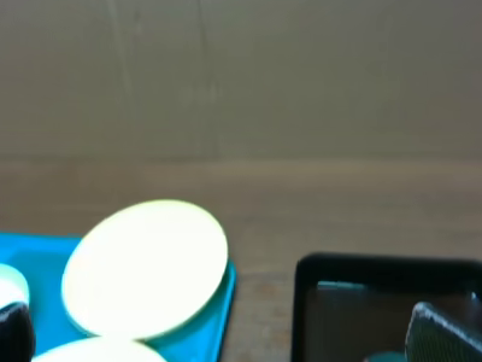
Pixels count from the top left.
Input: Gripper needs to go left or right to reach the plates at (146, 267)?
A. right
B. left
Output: B
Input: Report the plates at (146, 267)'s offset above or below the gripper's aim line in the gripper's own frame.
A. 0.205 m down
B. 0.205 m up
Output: A
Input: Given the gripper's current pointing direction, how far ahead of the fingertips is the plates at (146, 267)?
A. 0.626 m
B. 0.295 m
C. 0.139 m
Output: B
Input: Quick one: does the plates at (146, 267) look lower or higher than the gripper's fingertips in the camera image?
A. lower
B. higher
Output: B
